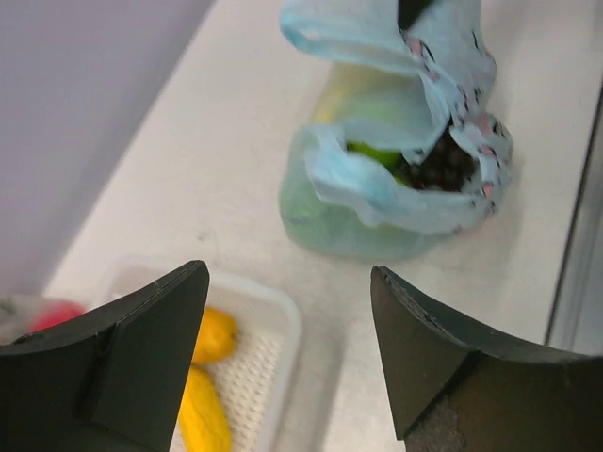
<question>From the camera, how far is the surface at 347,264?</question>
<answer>43.6 centimetres.</answer>
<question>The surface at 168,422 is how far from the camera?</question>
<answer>11.0 centimetres.</answer>
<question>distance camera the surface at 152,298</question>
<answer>10.2 centimetres.</answer>
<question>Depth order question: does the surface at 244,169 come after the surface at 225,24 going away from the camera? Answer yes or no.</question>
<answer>No.</answer>
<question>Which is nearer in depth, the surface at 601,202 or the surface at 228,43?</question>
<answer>The surface at 601,202.</answer>
